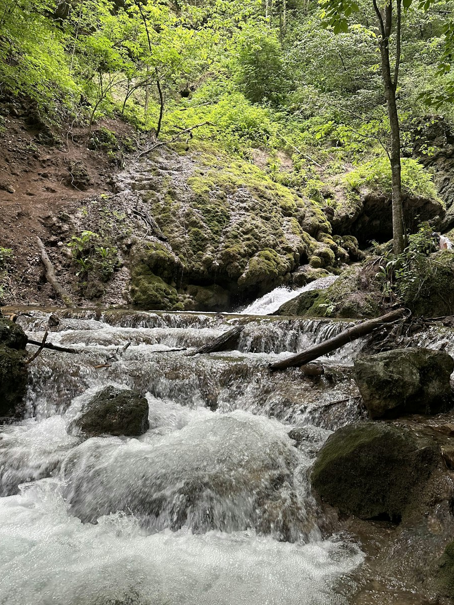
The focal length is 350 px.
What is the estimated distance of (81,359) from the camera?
5488 mm

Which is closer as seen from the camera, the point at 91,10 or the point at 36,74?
the point at 36,74

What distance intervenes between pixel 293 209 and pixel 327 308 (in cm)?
722

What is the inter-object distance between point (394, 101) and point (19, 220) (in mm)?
10084

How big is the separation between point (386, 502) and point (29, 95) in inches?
609

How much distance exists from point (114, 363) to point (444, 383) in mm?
4583

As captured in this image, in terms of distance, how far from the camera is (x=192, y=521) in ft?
9.33

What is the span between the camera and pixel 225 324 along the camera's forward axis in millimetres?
7678

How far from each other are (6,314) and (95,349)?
2.52m

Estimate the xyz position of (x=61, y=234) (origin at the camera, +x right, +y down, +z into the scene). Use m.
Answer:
(-4.99, -2.03, 10.55)

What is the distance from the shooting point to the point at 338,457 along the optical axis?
300cm

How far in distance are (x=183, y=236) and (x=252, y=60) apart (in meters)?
14.4

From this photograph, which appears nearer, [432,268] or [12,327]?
[12,327]

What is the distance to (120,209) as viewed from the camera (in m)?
11.8

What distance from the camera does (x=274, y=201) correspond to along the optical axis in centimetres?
1398

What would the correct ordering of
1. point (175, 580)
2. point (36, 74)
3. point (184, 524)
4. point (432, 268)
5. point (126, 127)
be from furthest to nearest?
point (126, 127), point (36, 74), point (432, 268), point (184, 524), point (175, 580)

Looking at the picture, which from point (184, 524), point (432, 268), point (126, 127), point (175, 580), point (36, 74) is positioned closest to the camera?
point (175, 580)

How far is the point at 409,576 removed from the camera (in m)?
2.23

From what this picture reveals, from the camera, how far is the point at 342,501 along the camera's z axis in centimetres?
290

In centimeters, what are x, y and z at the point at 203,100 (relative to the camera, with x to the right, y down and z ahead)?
(-126, -1081, 1893)

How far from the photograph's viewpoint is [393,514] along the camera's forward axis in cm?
272

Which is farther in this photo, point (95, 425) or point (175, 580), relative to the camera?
point (95, 425)

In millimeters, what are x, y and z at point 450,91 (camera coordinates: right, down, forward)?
(2512, -2373, 4009)
